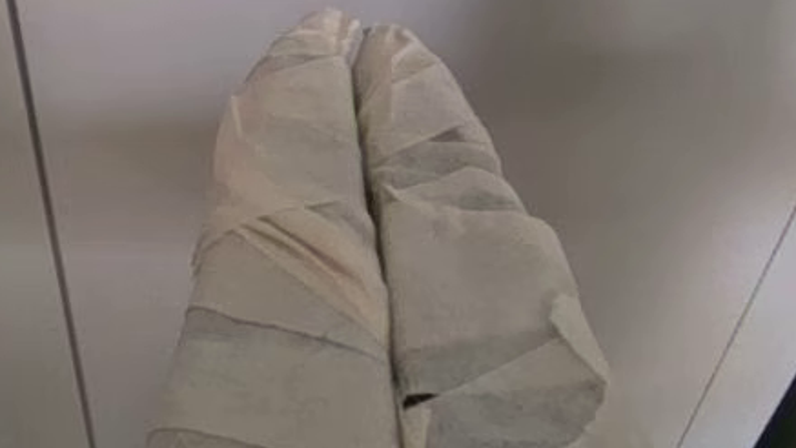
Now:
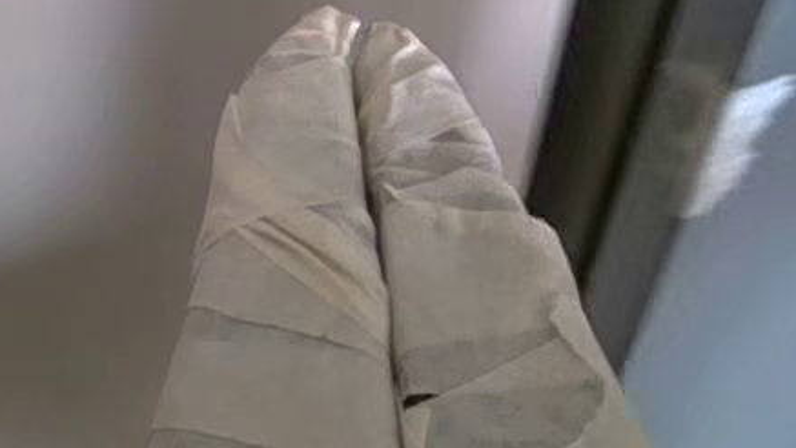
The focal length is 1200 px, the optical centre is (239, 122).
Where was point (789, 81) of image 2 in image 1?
out of view
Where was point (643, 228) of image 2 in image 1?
out of view
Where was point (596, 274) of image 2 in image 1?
out of view
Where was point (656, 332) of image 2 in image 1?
out of view
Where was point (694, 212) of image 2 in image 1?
out of view
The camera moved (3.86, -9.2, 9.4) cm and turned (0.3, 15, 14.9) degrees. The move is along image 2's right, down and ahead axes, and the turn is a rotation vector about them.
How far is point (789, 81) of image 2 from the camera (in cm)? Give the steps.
In image 1: out of view, so can't triangulate
Estimated depth ≈ 60.2 cm
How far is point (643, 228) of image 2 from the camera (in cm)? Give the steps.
In image 1: out of view, so can't triangulate
Estimated depth ≈ 69.4 cm
